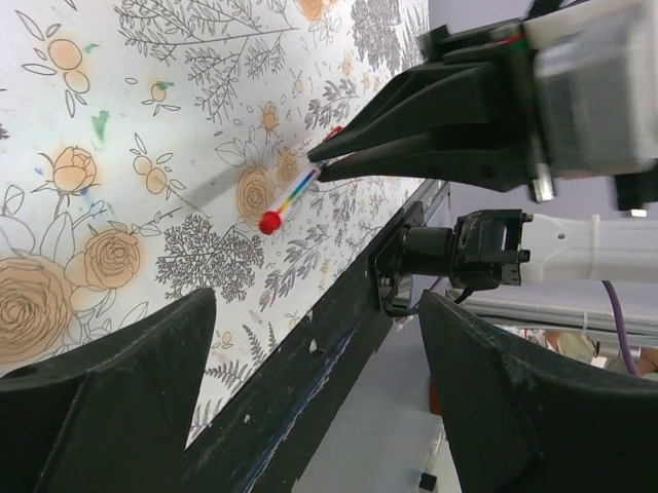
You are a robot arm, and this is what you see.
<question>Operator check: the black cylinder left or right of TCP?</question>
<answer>right</answer>
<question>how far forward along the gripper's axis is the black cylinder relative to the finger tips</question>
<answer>22.1 cm</answer>
